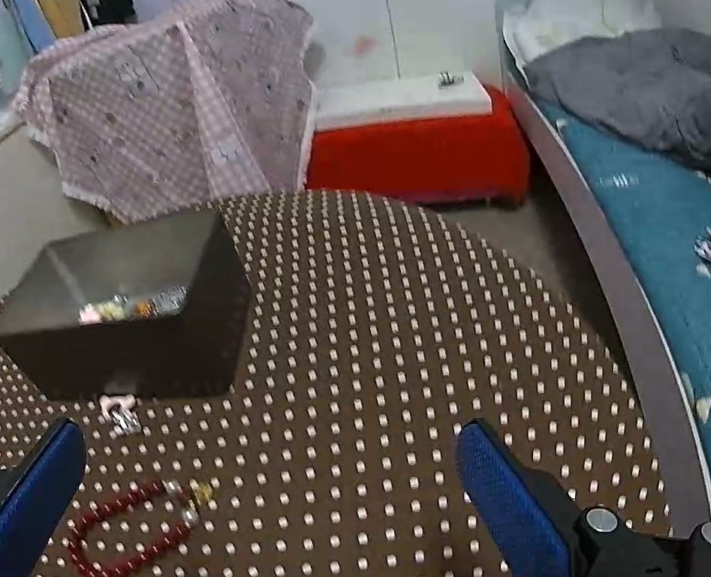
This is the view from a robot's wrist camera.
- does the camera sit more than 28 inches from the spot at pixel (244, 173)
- yes
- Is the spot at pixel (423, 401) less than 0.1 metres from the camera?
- no
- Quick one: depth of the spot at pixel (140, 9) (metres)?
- roughly 1.266 metres
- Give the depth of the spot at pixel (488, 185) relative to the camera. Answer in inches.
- roughly 56.2 inches
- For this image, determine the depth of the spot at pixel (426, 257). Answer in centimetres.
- roughly 30.8 centimetres
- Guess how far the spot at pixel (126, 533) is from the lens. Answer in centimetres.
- roughly 18.6 centimetres
